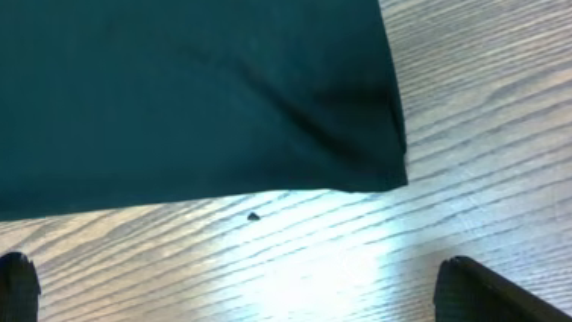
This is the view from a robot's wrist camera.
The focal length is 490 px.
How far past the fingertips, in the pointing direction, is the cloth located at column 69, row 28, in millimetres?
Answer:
221
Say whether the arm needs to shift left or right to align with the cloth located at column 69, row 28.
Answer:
left
